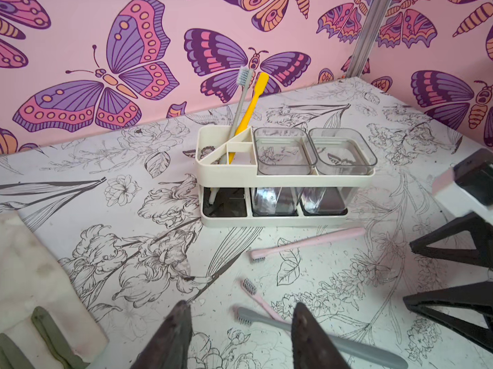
How far apart are the fingertips and the yellow toothbrush? Use a full sentence.
The yellow toothbrush lies roughly 240 mm from the fingertips.
